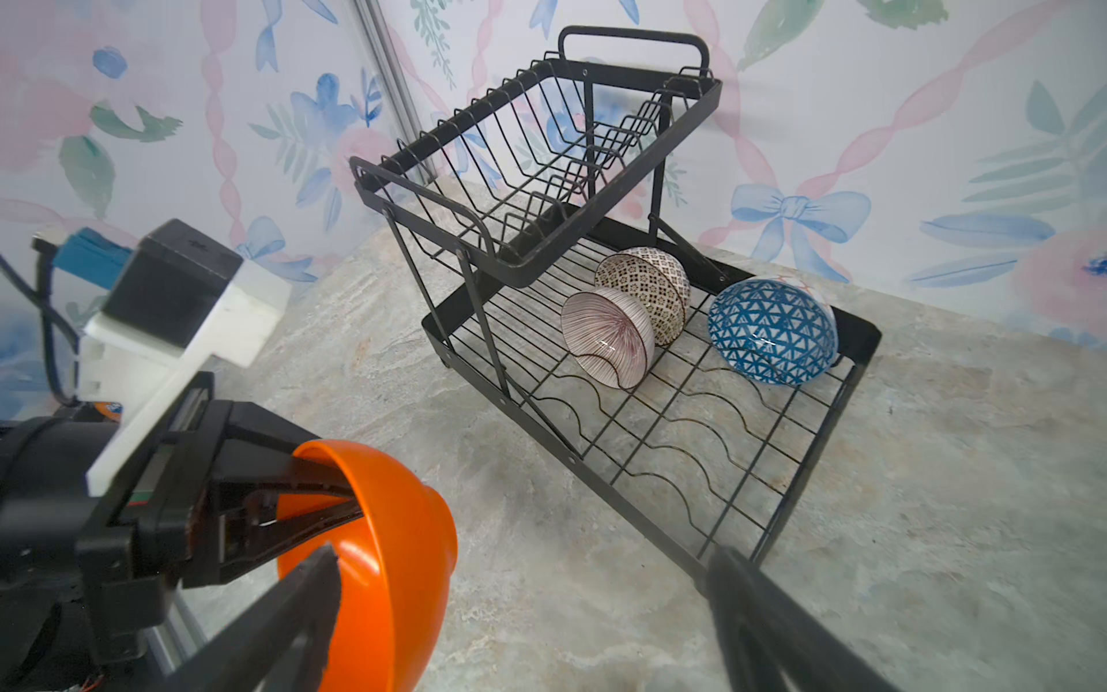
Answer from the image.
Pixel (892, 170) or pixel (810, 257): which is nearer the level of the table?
Pixel (810, 257) is lower.

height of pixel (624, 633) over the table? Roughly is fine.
Its height is 0.00 metres.

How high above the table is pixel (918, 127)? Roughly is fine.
Its height is 0.17 metres.

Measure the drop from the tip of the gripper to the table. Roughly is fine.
The tips are 0.30 metres up.

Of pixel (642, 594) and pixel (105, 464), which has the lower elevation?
It's pixel (642, 594).

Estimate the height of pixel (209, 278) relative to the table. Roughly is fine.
It's 0.34 metres up.

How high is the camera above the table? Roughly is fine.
The camera is at 0.41 metres.

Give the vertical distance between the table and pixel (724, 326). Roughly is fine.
It's 0.04 metres up.

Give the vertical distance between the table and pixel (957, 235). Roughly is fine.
It's 0.08 metres up.

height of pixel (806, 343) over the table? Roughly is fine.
Its height is 0.04 metres.

